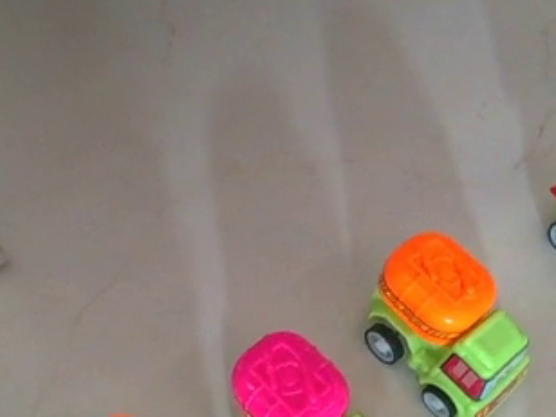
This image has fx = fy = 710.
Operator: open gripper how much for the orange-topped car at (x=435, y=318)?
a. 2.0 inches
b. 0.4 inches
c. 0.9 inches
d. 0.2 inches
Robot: a
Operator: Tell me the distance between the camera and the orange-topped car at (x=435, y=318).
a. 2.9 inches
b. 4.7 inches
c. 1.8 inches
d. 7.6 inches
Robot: d
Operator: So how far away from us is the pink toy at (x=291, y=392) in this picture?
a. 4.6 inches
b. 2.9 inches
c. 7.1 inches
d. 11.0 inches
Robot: c
